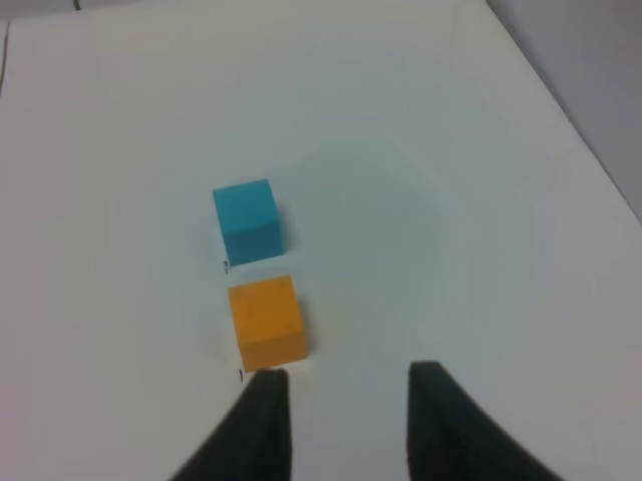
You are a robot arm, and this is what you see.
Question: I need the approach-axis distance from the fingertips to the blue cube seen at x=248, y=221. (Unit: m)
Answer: 0.292 metres

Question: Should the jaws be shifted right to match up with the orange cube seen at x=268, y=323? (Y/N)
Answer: N

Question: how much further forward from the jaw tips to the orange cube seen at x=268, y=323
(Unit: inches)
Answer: 8.8 inches

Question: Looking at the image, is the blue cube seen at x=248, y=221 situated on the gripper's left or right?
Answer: Left

